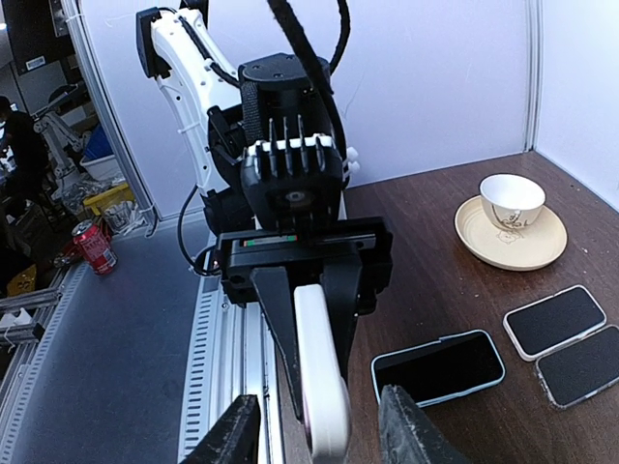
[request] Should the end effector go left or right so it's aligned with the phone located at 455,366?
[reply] Hmm, right.
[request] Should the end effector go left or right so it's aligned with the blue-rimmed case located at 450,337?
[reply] Hmm, right.
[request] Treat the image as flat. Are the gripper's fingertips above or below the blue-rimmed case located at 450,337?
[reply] In the image, the gripper's fingertips are below the blue-rimmed case located at 450,337.
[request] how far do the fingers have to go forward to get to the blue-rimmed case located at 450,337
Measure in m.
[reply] 0.22m forward.
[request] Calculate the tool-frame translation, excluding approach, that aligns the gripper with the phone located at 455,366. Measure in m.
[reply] You'd move 0.16m right and 0.19m down.
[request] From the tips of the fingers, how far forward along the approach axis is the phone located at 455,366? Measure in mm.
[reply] Still 179mm.
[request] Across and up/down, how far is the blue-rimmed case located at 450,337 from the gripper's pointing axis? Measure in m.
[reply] You'd move 0.16m right and 0.18m down.
